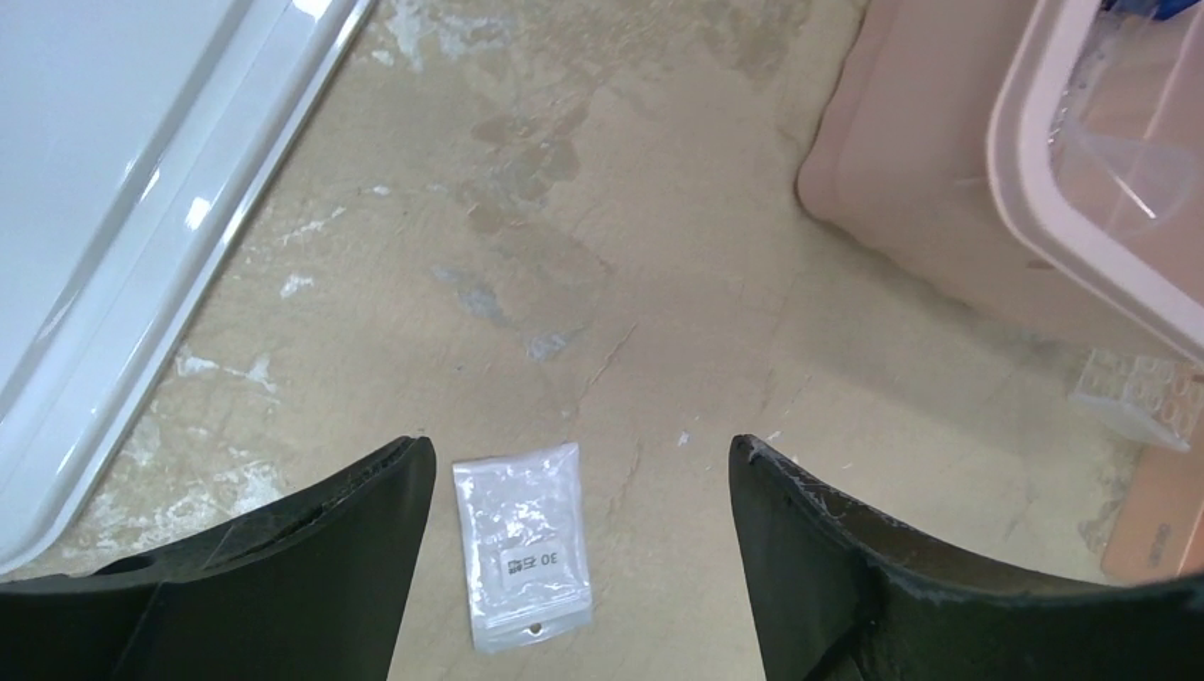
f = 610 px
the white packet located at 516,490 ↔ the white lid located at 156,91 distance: 0.207 metres
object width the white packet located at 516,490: 0.057 metres
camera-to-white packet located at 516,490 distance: 0.284 metres
